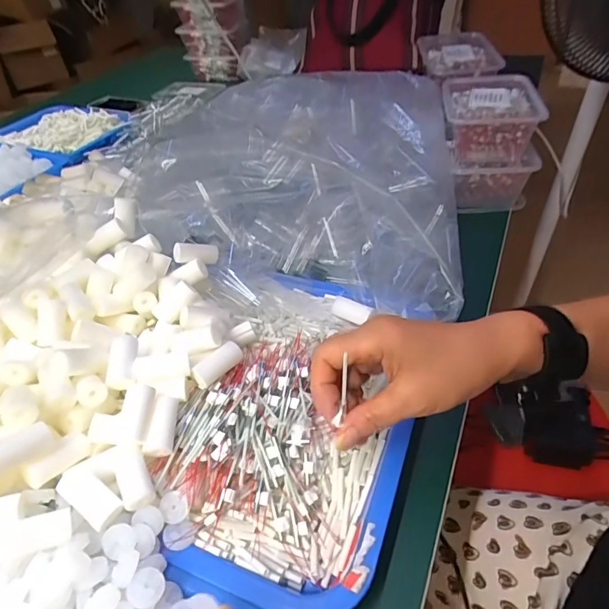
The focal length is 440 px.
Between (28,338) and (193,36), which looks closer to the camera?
(28,338)

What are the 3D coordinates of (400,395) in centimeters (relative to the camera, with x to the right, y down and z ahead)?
(6.1, 5.8, 27.9)

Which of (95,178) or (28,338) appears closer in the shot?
(28,338)

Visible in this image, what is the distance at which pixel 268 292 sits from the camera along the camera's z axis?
0.480 m

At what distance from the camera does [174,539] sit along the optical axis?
0.969 ft

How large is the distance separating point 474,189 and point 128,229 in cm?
46.6

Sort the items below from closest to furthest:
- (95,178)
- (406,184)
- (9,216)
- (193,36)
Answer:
(9,216)
(406,184)
(95,178)
(193,36)

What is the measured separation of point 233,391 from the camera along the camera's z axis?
0.349m

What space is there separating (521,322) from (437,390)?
0.083 metres

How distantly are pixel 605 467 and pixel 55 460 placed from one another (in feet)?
2.191

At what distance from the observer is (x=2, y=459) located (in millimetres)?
272

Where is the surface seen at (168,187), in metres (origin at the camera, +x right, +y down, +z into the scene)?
(-0.173, -0.149, 0.558)

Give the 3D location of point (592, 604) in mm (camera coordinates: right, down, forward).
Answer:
(243, 254, 370)

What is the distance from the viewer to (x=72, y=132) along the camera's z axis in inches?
34.06

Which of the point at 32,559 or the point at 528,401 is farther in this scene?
the point at 528,401

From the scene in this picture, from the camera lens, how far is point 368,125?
23.31 inches

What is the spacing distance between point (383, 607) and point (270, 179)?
39.9 centimetres

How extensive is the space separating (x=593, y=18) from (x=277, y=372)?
790 millimetres

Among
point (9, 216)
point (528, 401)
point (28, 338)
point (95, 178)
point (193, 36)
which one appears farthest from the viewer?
point (193, 36)

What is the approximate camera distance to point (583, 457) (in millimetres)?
603

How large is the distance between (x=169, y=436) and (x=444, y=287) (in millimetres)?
296

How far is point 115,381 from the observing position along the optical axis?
0.333 m

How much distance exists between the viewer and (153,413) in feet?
1.065
